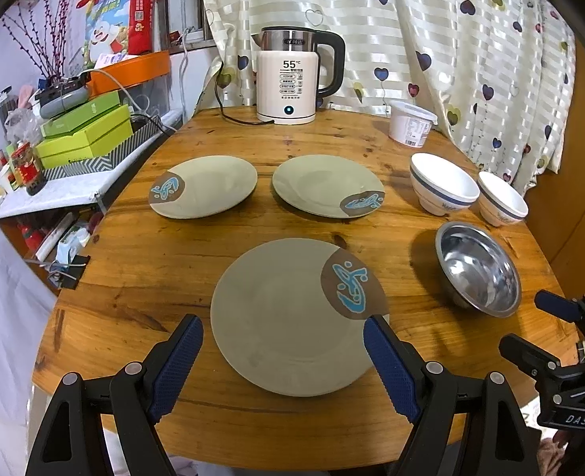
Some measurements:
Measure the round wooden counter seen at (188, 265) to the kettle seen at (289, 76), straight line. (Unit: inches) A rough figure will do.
about 17 inches
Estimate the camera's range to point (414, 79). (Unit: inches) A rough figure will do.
about 23 inches
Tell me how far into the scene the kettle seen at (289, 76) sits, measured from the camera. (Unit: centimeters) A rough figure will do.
about 44 centimeters
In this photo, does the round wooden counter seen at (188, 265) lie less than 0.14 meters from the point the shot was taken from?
no
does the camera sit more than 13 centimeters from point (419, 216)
yes
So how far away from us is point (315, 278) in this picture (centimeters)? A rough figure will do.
about 22 centimeters
